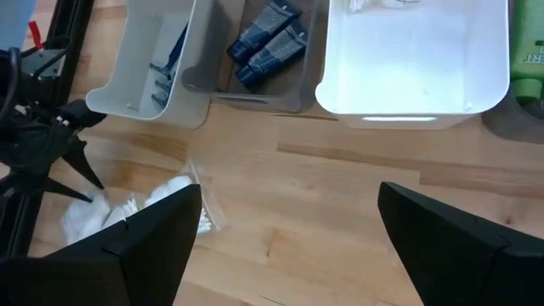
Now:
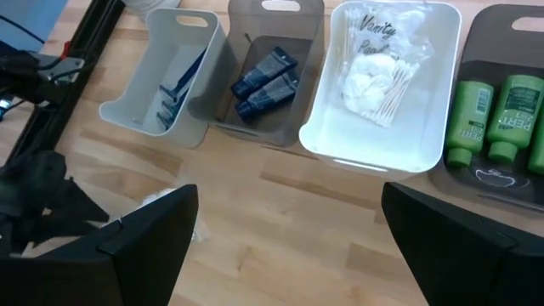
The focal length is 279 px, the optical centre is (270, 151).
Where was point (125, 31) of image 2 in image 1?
[104, 10]
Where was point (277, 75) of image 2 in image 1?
[279, 29]
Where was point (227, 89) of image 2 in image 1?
[225, 55]
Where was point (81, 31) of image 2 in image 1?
[56, 18]
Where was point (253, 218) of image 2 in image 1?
[276, 197]
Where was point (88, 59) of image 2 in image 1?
[70, 46]
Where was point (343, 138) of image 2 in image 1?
[369, 91]
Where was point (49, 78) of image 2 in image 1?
[32, 75]
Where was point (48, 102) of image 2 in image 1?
[37, 102]
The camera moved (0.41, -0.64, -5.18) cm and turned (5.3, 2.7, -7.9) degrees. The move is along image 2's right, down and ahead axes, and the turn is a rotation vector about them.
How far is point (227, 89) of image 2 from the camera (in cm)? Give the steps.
Match in image 1: (225, 55)
Lens distortion: small
Without the rotation = (225, 55) rotated by (-5.3, -2.7, 7.9) degrees = (225, 76)
Shift in y = 76 - 89 = -13 px
Pixels from centre = 76 - 151 = -75 px
Depth = (focal length × move down - pixels from centre × move ahead) / shift = (279 × (-0.64) - (-75) × (-5.18)) / (-13) = (-178.56 - 388.5) / (-13) = -567.06 / (-13) = 43.6 cm
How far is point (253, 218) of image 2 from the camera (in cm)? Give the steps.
Match in image 1: (276, 197)
Lens distortion: small
Without the rotation = (276, 197) rotated by (-5.3, -2.7, 7.9) degrees = (255, 223)
Shift in y = 223 - 218 = 5 px, too small to triangulate
Estimated depth ≈ 37.2 cm
